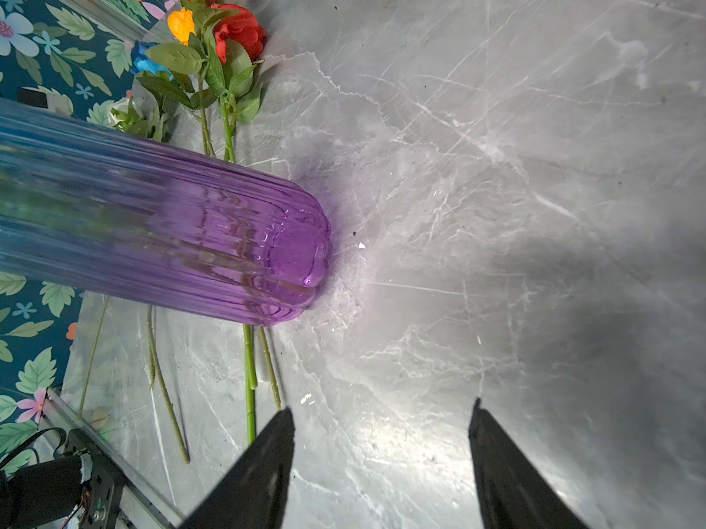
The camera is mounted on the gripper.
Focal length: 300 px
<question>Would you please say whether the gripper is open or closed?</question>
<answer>The gripper is open, with a clear gap between its two fingers.</answer>
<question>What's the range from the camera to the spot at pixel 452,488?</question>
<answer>15 centimeters</answer>
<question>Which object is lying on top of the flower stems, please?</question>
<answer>The ribbed vase</answer>
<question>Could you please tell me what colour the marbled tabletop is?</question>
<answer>Grey with white veins</answer>
